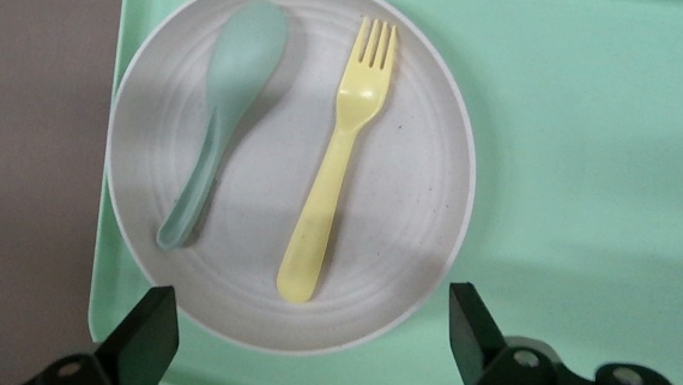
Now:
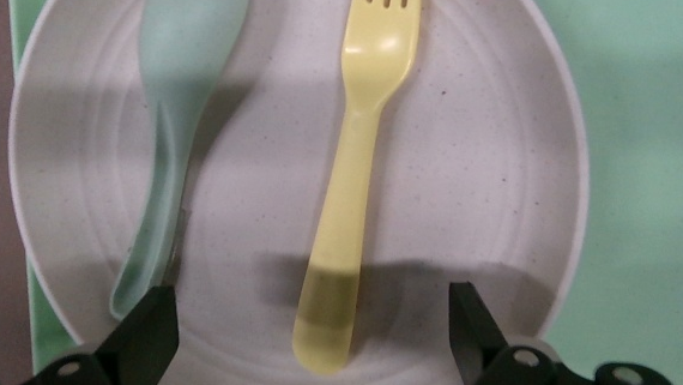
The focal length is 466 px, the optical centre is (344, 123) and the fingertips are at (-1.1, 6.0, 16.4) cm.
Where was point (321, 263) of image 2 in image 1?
[303, 227]
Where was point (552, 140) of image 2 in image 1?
[459, 168]
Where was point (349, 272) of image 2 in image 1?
[321, 236]
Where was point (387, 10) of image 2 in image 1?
[370, 69]
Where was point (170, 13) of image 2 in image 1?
[232, 51]
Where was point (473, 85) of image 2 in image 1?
[419, 125]
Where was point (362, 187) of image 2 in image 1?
[338, 181]
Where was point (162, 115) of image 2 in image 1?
[215, 116]
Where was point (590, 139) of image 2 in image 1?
[478, 170]
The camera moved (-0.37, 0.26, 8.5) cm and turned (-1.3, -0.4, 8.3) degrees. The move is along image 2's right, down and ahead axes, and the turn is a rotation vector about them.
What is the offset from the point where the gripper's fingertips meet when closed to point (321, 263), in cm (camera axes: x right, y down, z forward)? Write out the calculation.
Same point in image 1: (303, 227)
Lens distortion: small
Without the rotation = (303, 227) rotated by (1.3, 0.4, -8.3) degrees = (321, 221)
Shift in y = 221 - 263 = -42 px
Pixels from centre = 221 - 123 = 98 px
Depth = (focal length × move down - pixels from centre × move ahead) / shift = (466 × 0.26 - 98 × 8.5) / (-42) = (121.16 - 833) / (-42) = -711.84 / (-42) = 16.9 cm
Right of the camera = (x - centre x) × depth / focal length = (321 - 344) × 16.9 / 466 = -0.8 cm
Down from the camera = (y - centre y) × depth / focal length = (263 - 123) × 16.9 / 466 = 5.1 cm
Offset = (right, down, depth) - fingertips = (-0.8, 5.1, 16.9) - (-1.1, 6.0, 16.4) = (0.3, -0.9, 0.5) cm
If I closed now, would that point be between the fingertips? maybe
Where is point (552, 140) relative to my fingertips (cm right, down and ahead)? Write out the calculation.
Same point in image 1: (459, 168)
Lens distortion: small
Without the rotation = (459, 168) rotated by (1.3, 0.4, -8.3) degrees = (467, 140)
Shift in x = 467 - 552 = -85 px
Pixels from centre = 467 - 344 = 123 px
Depth = (focal length × move right - pixels from centre × move ahead) / shift = (466 × (-0.37) - 123 × 8.5) / (-85) = (-172.42 - 1045.5) / (-85) = -1217.92 / (-85) = 14.3 cm
Right of the camera = (x - centre x) × depth / focal length = (552 - 344) × 14.3 / 466 = 6.4 cm
Down from the camera = (y - centre y) × depth / focal length = (140 - 123) × 14.3 / 466 = 0.5 cm
Offset = (right, down, depth) - fingertips = (6.4, 0.5, 14.3) - (-1.1, 6.0, 16.4) = (7.5, -5.5, -2.1) cm
If I closed now, would that point be between the fingertips? no
